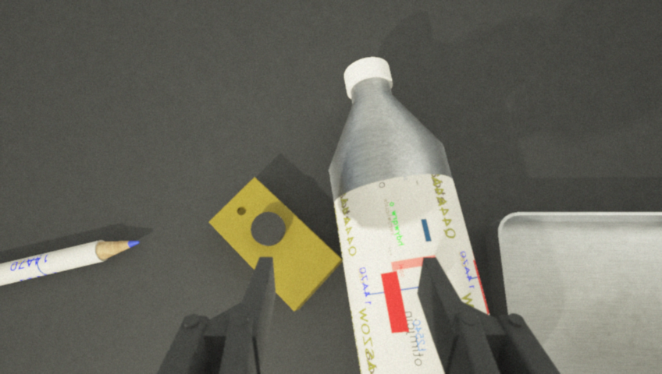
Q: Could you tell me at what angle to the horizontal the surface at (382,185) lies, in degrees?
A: About 14 deg
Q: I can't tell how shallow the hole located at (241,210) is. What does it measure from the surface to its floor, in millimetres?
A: About 3 mm
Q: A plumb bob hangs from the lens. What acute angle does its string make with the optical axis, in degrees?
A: About 17 deg
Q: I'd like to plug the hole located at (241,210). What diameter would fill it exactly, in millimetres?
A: About 6 mm
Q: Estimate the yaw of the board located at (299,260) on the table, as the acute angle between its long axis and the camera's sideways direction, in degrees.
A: About 43 deg
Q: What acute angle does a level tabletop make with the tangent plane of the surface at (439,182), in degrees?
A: About 37 deg
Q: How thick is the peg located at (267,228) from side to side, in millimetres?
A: About 21 mm
